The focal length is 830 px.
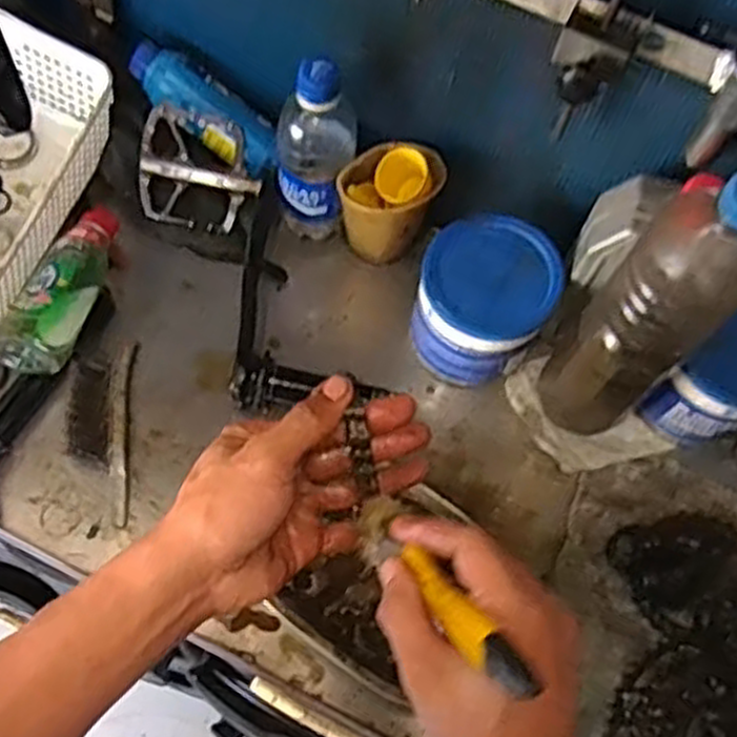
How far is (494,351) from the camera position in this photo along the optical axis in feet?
2.16

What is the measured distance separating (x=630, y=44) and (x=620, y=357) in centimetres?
18.9

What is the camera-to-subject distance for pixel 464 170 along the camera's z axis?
71.7cm

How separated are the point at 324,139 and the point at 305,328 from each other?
0.501 ft

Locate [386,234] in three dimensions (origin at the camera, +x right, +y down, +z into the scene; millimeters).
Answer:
(11, -105, 723)

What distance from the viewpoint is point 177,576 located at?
386mm

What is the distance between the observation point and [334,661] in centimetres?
57.6

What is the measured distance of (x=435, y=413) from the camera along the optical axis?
70.6 cm

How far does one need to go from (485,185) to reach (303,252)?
0.534 feet

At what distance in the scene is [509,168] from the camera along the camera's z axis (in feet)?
2.30

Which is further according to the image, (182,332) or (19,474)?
(182,332)

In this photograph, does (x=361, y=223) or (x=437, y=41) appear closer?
(x=437, y=41)

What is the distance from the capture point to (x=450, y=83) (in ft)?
2.18

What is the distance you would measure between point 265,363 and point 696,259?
31.3cm

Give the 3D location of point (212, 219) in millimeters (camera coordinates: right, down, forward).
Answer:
(-138, -125, 745)

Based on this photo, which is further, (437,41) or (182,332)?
(182,332)

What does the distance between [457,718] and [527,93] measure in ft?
1.49

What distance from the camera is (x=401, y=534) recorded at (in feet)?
1.36

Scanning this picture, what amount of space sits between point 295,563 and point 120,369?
0.32m

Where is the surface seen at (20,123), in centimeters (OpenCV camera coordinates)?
(-17.9, -12.2, 43.6)

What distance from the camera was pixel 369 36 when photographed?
0.65 m
